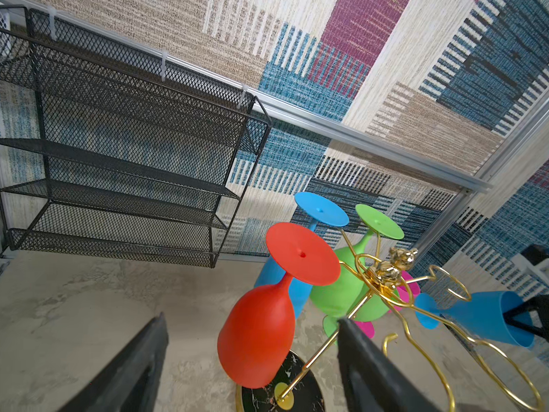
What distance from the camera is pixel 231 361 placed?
0.26 metres

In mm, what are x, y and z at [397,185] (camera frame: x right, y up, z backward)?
(365, 58, -733)

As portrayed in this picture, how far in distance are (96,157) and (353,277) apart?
1.494 feet

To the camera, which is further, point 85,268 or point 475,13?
point 475,13

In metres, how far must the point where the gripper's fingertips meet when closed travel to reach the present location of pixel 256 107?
0.38

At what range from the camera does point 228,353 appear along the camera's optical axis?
0.26 meters

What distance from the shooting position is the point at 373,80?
1.653ft

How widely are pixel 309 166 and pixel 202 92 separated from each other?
310mm

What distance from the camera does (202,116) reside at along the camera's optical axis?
1.303 feet

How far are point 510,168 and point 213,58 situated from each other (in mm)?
889

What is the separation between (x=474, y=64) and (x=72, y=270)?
0.94 m

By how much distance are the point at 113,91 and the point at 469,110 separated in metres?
0.81

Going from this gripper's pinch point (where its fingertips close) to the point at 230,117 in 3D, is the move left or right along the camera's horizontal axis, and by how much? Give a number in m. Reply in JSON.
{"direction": "left", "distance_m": 0.071}

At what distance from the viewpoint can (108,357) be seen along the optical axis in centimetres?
34.1

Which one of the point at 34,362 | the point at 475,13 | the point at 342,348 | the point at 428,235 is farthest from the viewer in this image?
the point at 428,235

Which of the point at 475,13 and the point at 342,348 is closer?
the point at 342,348

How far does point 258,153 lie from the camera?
1.108ft

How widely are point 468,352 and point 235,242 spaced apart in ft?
2.40

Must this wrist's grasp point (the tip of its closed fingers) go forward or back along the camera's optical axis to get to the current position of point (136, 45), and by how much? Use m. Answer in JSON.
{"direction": "forward", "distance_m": 0.214}

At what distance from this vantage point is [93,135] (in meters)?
0.39

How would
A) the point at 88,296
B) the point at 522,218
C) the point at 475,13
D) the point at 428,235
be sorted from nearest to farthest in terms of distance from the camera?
the point at 88,296
the point at 475,13
the point at 522,218
the point at 428,235

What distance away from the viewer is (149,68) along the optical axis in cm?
33.1

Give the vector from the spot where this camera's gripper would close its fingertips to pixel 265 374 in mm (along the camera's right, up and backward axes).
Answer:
(-1, -128, -168)

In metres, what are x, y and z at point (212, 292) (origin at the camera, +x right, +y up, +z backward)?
(-0.143, -0.181, -0.512)

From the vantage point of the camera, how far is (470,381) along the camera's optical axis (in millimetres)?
644

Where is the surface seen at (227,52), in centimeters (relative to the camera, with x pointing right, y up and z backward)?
(-8.3, 25.0, -38.8)

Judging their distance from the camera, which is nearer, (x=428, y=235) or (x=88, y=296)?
(x=88, y=296)
